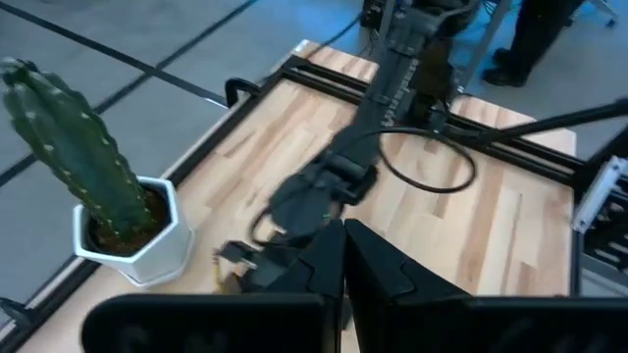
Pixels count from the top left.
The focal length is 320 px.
Input: Of the two, the spot at pixel [485, 128] and the spot at pixel [462, 273], which one is farther back?
Output: The spot at pixel [485, 128]
Input: Out of the spot at pixel [144, 240] and the spot at pixel [408, 166], which is closer in?
Output: The spot at pixel [144, 240]
Input: Depth estimate for the spot at pixel [464, 56], please.
Output: ~2213 millimetres
Input: How do the spot at pixel [77, 174] and the spot at pixel [237, 141] compare, which is closer to the camera?
Output: The spot at pixel [77, 174]
Input: distance from the spot at pixel [237, 141] to the spot at pixel [485, 128]?
Output: ~577 millimetres
Input: Estimate the distance that separates the spot at pixel [77, 174] and the spot at pixel [462, 273].
Output: ~582 millimetres
